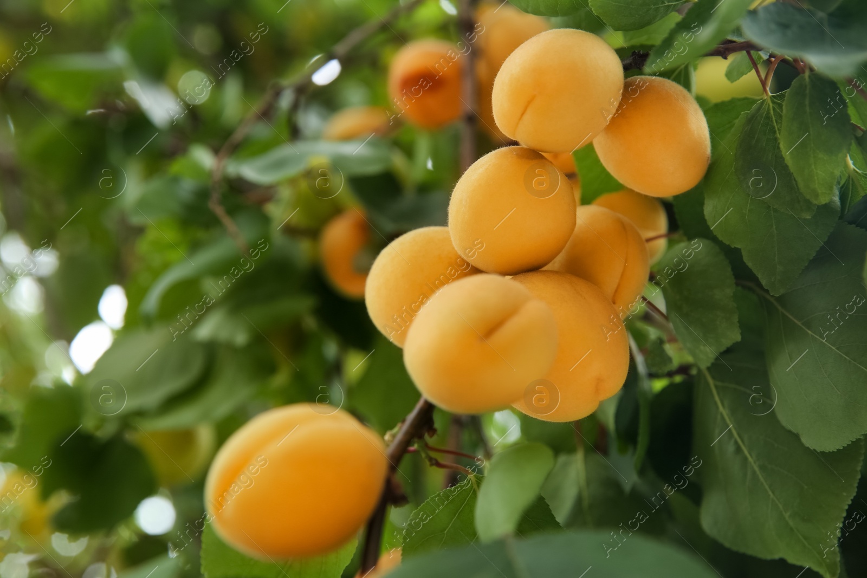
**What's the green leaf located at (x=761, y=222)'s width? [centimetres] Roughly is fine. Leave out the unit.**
4

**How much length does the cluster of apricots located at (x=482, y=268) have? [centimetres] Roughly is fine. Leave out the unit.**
17

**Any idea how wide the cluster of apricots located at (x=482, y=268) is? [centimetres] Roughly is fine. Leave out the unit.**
11

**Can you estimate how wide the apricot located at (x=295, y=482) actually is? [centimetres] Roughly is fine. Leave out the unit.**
5

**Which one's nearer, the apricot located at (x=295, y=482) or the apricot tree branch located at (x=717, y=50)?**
apricot

